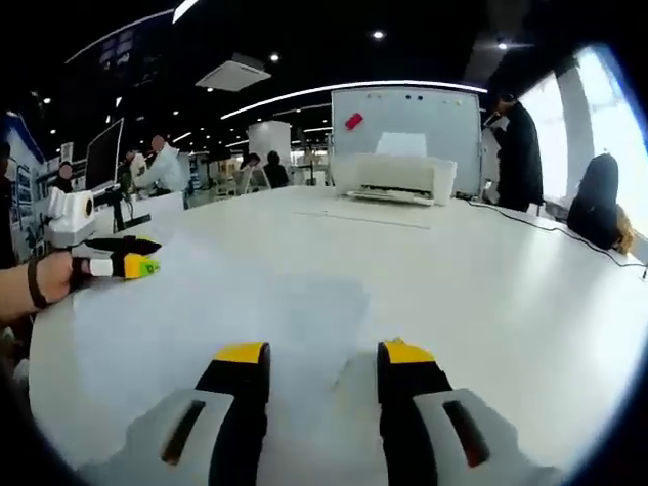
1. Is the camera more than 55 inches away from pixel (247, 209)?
No.
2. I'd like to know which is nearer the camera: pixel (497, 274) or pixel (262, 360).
It's pixel (262, 360).
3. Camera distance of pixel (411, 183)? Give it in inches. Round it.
Roughly 25 inches.
